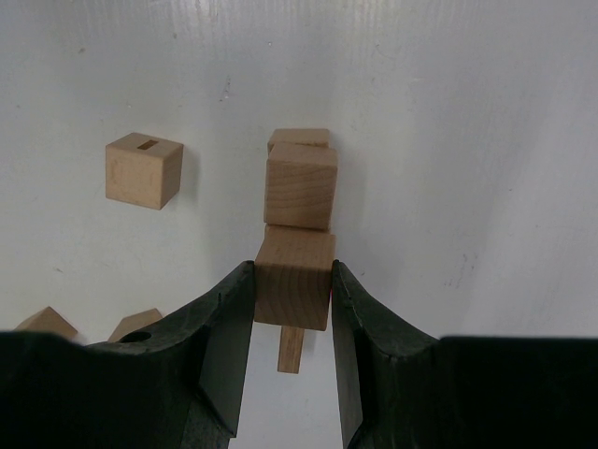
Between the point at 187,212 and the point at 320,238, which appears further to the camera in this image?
the point at 187,212

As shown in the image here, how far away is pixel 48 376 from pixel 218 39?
183 millimetres

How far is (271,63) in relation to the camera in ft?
0.617

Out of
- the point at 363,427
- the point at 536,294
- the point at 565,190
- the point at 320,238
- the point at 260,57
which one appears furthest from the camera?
the point at 536,294

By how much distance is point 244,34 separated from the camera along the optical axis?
7.19 inches

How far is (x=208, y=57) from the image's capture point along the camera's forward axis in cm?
18.8

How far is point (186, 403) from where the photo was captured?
0.068 metres

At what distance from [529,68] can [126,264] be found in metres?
0.266

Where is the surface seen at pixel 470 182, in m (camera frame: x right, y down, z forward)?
(0.095, -0.023, 0.213)

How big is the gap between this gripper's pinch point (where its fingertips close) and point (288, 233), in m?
0.018

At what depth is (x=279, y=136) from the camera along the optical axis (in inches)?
7.44

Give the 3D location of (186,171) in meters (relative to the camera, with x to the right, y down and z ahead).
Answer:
(-0.071, -0.030, 0.217)

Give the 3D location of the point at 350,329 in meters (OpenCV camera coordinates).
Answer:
(0.010, 0.024, 0.082)

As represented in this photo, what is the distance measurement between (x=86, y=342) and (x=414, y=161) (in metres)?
0.276

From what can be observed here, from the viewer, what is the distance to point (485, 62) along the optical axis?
0.184m

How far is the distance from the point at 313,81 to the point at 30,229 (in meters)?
0.206

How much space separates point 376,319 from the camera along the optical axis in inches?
3.41

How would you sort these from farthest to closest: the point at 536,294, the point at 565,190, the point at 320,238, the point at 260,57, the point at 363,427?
the point at 536,294, the point at 565,190, the point at 260,57, the point at 320,238, the point at 363,427

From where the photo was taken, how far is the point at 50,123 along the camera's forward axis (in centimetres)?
20.7

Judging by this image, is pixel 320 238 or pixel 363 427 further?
pixel 320 238

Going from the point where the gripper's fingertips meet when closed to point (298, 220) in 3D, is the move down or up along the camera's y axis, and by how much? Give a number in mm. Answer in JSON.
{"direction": "up", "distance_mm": 19}

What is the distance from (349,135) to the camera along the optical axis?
0.668ft

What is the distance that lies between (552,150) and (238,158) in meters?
0.176

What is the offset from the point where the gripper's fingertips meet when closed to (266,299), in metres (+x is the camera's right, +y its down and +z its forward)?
(-0.011, 0.012, -0.003)

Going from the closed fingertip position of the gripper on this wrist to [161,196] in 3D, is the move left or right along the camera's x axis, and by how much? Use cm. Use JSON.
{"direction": "left", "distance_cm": 7.1}

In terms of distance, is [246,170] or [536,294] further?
[536,294]

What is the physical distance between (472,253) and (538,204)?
0.048m
